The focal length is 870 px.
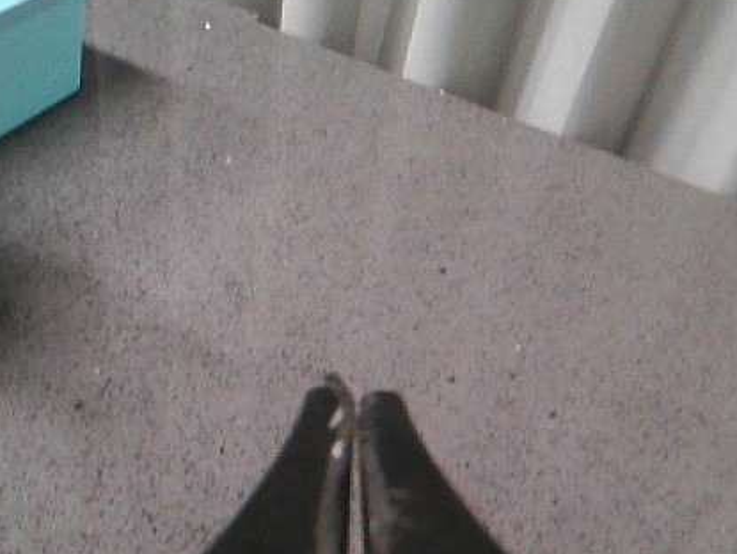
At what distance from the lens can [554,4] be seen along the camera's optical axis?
665mm

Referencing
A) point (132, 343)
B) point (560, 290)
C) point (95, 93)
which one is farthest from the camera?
point (95, 93)

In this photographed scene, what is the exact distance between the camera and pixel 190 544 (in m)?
0.414

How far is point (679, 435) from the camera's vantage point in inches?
19.93

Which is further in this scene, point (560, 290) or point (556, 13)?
point (556, 13)

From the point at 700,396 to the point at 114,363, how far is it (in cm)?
34.1

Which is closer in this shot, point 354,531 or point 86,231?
point 354,531

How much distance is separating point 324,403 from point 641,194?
601mm

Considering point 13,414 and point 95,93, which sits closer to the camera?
point 13,414

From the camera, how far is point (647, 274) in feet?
1.974

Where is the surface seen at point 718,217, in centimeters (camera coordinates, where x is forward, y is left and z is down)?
(66.2, -26.5, -4.5)

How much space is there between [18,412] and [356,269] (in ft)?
0.707

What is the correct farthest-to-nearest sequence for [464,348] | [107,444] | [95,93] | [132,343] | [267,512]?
[95,93]
[464,348]
[132,343]
[107,444]
[267,512]

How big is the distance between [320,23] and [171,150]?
0.209 m

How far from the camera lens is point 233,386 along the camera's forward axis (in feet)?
1.576

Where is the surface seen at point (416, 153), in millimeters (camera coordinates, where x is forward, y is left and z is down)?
(659, -37, -94)

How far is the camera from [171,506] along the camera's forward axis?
0.425 metres

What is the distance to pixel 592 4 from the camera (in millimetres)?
636

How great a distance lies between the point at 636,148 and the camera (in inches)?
28.63

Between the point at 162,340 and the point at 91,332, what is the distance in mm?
39

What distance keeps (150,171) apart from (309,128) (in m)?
0.131

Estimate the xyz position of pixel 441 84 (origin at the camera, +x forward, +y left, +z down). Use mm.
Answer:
(733, -62, -165)

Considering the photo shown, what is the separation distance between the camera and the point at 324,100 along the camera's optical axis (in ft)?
2.274
